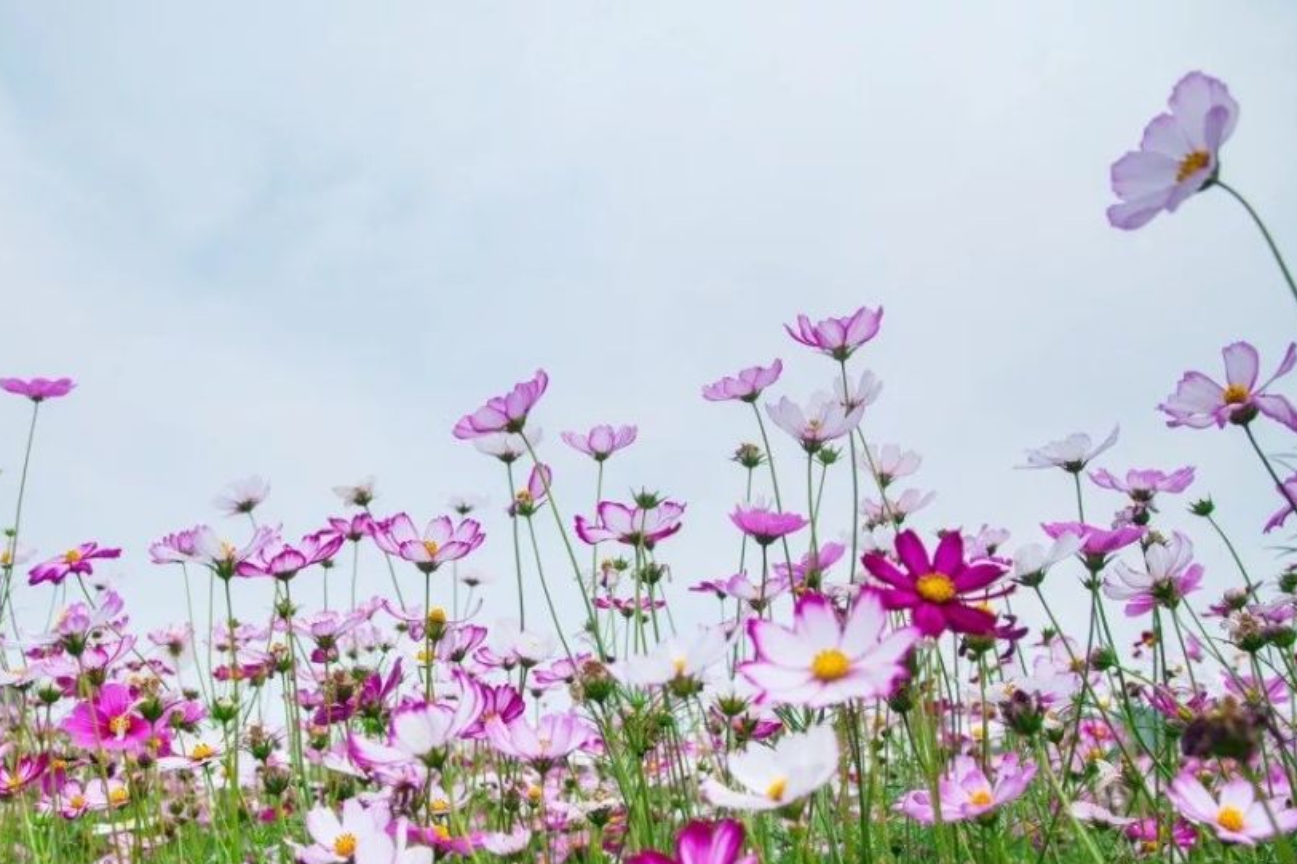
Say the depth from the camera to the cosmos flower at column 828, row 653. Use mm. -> 540 mm
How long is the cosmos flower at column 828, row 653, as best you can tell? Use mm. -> 73 mm
